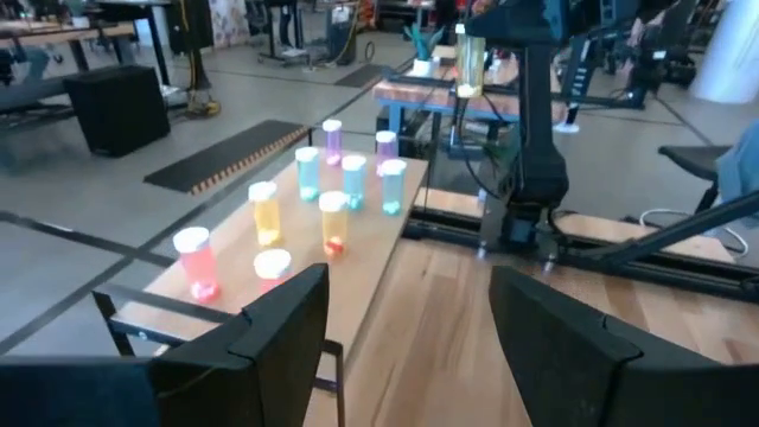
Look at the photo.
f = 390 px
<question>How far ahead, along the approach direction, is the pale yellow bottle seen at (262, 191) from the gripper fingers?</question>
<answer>Around 0.264m.</answer>
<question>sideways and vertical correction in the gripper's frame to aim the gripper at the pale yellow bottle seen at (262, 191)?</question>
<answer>0.127m to the left; 0.049m down.</answer>
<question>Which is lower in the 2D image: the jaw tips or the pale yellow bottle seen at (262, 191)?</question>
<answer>The jaw tips.</answer>
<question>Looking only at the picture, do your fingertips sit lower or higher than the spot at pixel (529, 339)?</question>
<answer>Higher.</answer>
